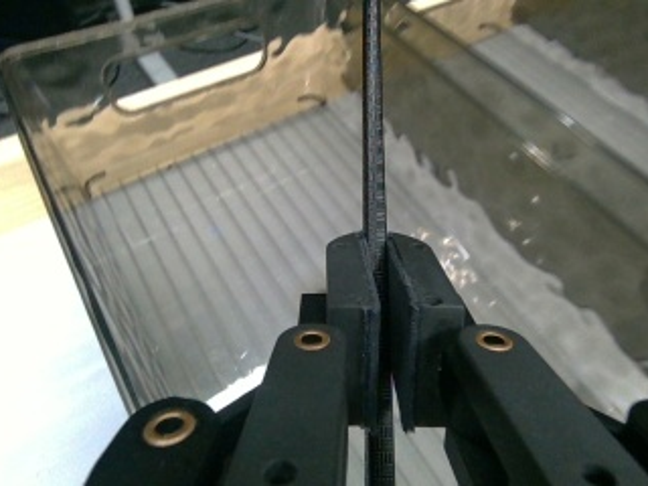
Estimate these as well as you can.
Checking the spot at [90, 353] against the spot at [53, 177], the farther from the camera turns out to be the spot at [90, 353].
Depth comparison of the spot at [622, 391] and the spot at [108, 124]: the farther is the spot at [108, 124].
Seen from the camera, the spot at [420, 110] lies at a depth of 206 mm.
